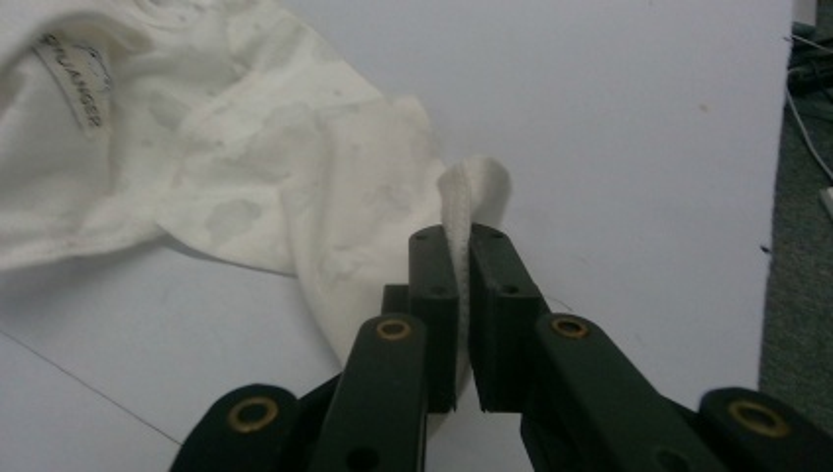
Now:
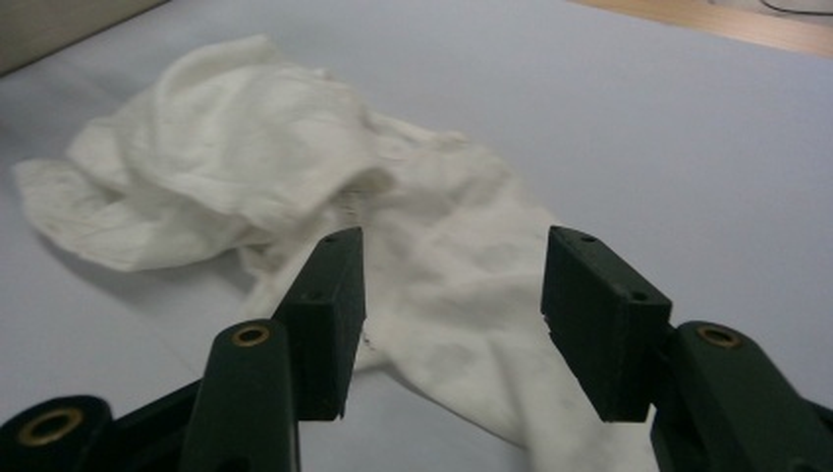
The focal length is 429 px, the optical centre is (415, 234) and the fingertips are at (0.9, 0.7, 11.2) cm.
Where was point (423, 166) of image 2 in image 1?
[198, 27]
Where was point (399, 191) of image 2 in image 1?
[159, 53]
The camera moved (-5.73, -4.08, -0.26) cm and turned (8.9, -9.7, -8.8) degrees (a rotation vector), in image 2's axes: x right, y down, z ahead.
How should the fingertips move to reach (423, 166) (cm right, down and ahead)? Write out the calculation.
Match in image 1: (198, 27)
Lens distortion: small
With the camera's turn undone = (198, 27) rotated by (-8.9, 9.7, 8.8) degrees = (317, 92)
Parallax in x = 317 − 423 = -106 px
Pixels from centre = 317 − 415 = -98 px
Depth = (focal length × move right − pixels from centre × move ahead) / parallax = (429 × (-5.73) − (-98) × (-0.26)) / (-106) = (-2458.17 − 25.48) / (-106) = -2483.65 / (-106) = 23.4 cm
Right of the camera = (x − centre x) × depth / focal length = (423 − 415) × 23.4 / 429 = 0.4 cm
Down from the camera = (y − centre y) × depth / focal length = (166 − 234) × 23.4 / 429 = -3.7 cm
Offset = (right, down, depth) − fingertips = (0.4, -3.7, 23.4) − (0.9, 0.7, 11.2) = (-0.5, -4.4, 12.2) cm
Between the fingers? no
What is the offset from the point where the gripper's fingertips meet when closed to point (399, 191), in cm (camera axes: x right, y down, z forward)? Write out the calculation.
Match in image 1: (159, 53)
Lens distortion: small
With the camera's turn undone = (159, 53) rotated by (-8.9, 9.7, 8.8) degrees = (281, 110)
Parallax in x = 281 − 399 = -118 px
Pixels from centre = 281 − 415 = -134 px
Depth = (focal length × move right − pixels from centre × move ahead) / parallax = (429 × (-5.73) − (-134) × (-0.26)) / (-118) = (-2458.17 − 34.84) / (-118) = -2493.01 / (-118) = 21.1 cm
Right of the camera = (x − centre x) × depth / focal length = (399 − 415) × 21.1 / 429 = -0.8 cm
Down from the camera = (y − centre y) × depth / focal length = (191 − 234) × 21.1 / 429 = -2.1 cm
Offset = (right, down, depth) − fingertips = (-0.8, -2.1, 21.1) − (0.9, 0.7, 11.2) = (-1.7, -2.8, 9.9) cm
Between the fingers? no
